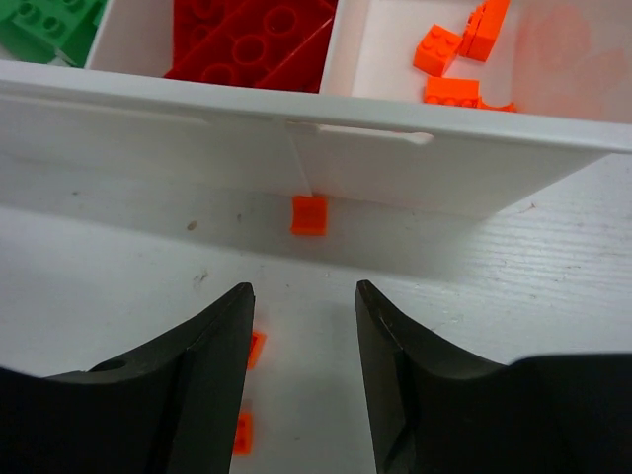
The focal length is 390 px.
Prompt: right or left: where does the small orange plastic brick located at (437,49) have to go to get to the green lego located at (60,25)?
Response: Left.

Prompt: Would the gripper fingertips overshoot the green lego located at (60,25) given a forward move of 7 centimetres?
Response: No.

